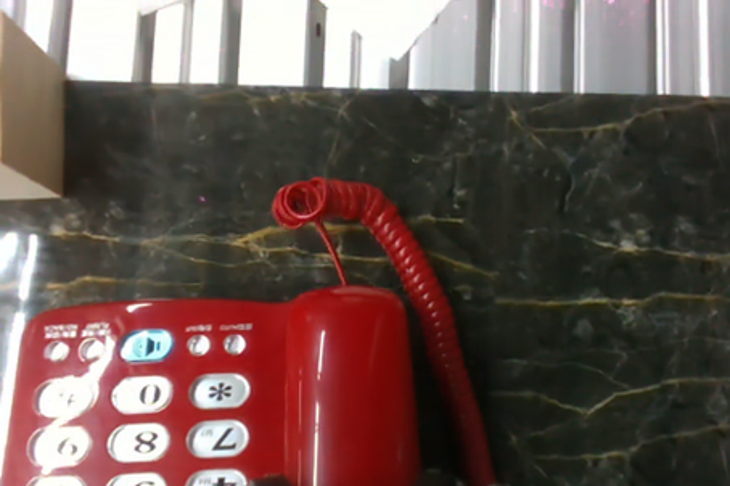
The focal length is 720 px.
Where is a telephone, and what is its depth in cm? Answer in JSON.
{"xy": [187, 396], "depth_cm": 28.1}
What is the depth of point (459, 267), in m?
0.323
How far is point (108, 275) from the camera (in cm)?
32.2
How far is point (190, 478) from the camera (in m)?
0.272
